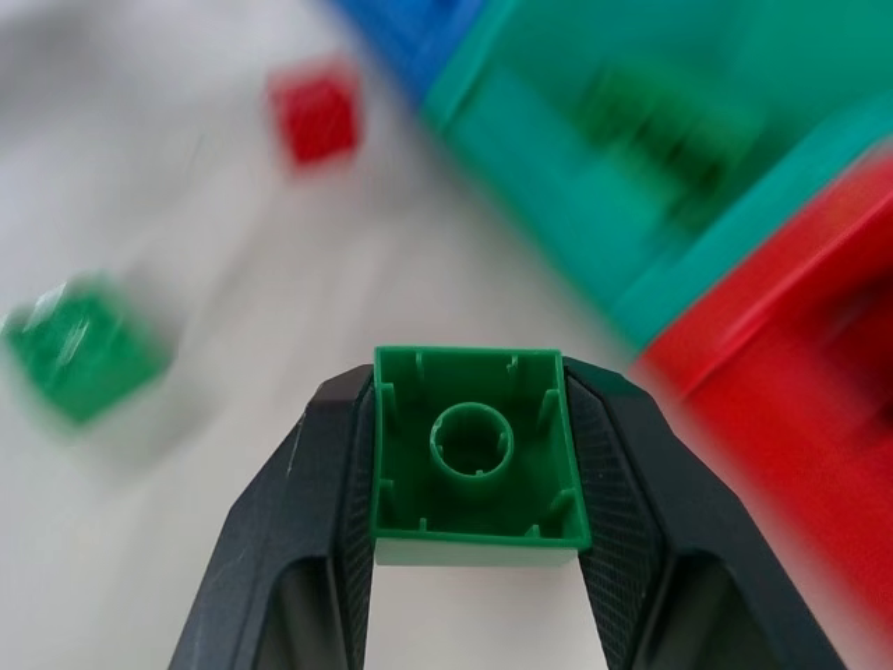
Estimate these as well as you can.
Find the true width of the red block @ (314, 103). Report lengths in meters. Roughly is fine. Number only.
0.03

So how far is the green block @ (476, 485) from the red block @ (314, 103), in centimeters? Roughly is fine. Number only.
17

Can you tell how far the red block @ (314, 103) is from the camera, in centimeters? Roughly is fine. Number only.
20

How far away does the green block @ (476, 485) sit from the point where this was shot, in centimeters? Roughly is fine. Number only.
8

